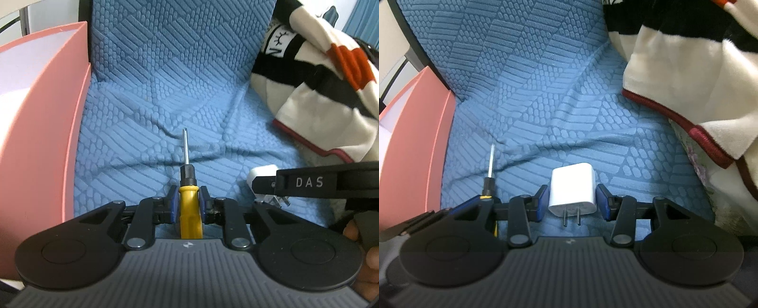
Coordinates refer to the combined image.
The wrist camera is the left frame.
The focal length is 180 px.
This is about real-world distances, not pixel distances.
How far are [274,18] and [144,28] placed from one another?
0.343 m

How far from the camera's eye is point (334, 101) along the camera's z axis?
0.738 feet

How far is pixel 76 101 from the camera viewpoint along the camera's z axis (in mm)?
202

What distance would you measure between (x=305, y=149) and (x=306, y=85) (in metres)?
0.119

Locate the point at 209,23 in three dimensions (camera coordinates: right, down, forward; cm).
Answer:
(3.6, -24.8, 28.7)

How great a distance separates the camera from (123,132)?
0.766 feet

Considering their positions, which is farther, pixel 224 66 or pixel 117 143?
pixel 224 66

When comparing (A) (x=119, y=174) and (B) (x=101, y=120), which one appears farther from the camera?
(B) (x=101, y=120)

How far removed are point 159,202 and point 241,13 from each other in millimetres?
378

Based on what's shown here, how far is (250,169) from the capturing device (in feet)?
0.789

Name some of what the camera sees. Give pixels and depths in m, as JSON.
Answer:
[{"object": "charger", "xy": [261, 173], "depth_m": 0.184}, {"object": "screwdriver", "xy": [189, 208], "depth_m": 0.141}, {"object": "blue textured chair cushion", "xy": [154, 99], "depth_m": 0.287}, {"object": "pink box", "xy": [35, 133], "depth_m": 0.093}]

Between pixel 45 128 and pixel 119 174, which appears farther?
pixel 119 174

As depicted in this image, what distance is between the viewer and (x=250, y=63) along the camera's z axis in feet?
1.238

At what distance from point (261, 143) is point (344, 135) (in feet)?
0.481

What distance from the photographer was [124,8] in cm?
22.3

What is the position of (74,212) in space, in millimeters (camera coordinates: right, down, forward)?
(-122, 65, 154)

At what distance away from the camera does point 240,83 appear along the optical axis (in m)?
0.388

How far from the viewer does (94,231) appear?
62mm
